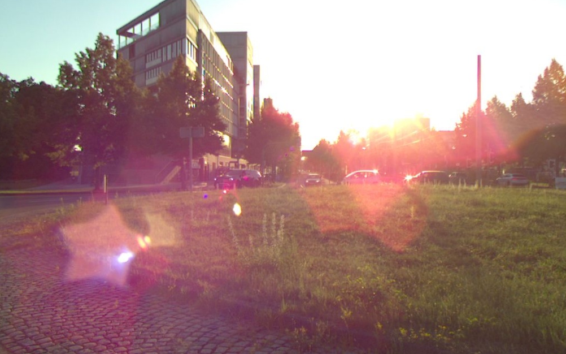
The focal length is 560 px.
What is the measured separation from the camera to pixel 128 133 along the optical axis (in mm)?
47786

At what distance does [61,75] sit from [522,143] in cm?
6108

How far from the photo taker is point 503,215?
1253 centimetres

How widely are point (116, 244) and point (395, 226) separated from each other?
198 inches

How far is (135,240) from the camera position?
352 inches

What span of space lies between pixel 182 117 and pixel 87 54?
419 inches

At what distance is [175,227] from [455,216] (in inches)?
234

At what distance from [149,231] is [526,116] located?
220ft

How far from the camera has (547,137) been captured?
6898 cm

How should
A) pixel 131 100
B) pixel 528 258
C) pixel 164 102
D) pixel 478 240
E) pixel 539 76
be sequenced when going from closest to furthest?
1. pixel 528 258
2. pixel 478 240
3. pixel 131 100
4. pixel 164 102
5. pixel 539 76

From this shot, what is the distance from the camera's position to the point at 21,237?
36.6 ft

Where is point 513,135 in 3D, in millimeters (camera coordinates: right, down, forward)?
(28644, -5048, 71258)

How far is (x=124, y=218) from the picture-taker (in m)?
13.6

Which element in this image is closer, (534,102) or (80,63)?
(80,63)

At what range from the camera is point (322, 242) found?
9.28 m

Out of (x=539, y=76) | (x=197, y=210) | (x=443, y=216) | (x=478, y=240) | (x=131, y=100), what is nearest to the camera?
(x=478, y=240)

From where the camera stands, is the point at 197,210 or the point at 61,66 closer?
the point at 197,210

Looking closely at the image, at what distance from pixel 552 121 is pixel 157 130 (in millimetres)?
46795

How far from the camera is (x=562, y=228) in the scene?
34.6 ft

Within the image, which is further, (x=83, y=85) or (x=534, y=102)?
(x=534, y=102)

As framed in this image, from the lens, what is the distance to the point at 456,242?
885cm

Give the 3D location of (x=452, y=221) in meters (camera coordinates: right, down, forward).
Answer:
(3.40, 0.86, 11.54)

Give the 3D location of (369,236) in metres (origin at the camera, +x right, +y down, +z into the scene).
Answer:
(1.45, 0.96, 9.56)
